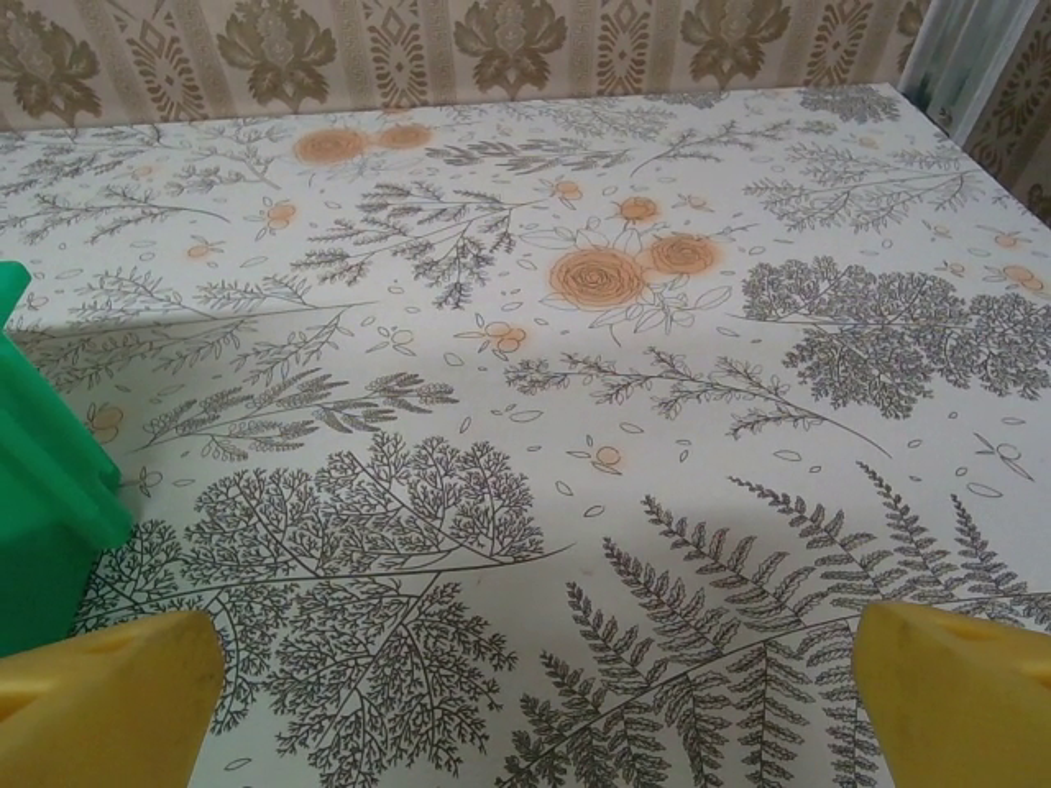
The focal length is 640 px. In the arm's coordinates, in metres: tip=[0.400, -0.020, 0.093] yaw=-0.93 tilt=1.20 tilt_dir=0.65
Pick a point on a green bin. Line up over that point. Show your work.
Green bin: at (63, 516)
Spot straight below the gripper: (542, 774)
Offset right in the picture ~ -0.123 m
Offset up in the picture ~ 0.053 m
Picture right, in the arm's axes = (cos(yaw), sin(yaw)) = (cos(-0.93), sin(-0.93)) = (0.598, -0.802)
Picture up, in the arm's axes = (-sin(yaw), cos(yaw)) = (0.802, 0.598)
Move = offset right * picture right + offset up * picture up = -0.123 * (0.598, -0.802) + 0.053 * (0.802, 0.598) = (-0.031, 0.130) m
New position = tip + move = (0.400, -0.020) + (-0.031, 0.130) = (0.369, 0.110) m
Length of the move = sqrt((-0.031)**2 + 0.130**2) = 0.134 m
Lined up before the move (within 0.02 m)? 0.134 >= 0.02, so no
